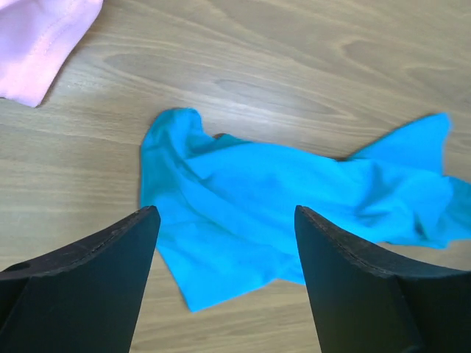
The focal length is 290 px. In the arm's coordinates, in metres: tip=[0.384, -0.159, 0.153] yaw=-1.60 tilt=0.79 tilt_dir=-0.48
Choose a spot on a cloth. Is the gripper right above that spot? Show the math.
Cloth: at (226, 194)
Where the gripper would land: (178, 176)
Error right in the picture ≈ 0.045 m
Error up in the picture ≈ -0.021 m
Picture right, in the arm's axes = (cos(yaw), sin(yaw)) = (cos(-1.60), sin(-1.60)) = (-0.029, -1.000)
Picture up, in the arm's axes = (-sin(yaw), cos(yaw)) = (1.000, -0.029)
Move = error right · picture right + error up · picture up = 0.045 · (-0.029, -1.000) + (-0.021) · (1.000, -0.029) = (-0.022, -0.044) m
Goal = tip + move = (0.384, -0.159) + (-0.022, -0.044) = (0.362, -0.203) m
Distance to move = √((-0.022)² + (-0.044)²) = 0.049 m
Lined up (within 0.02 m)? 0.049 ≥ 0.02, so no
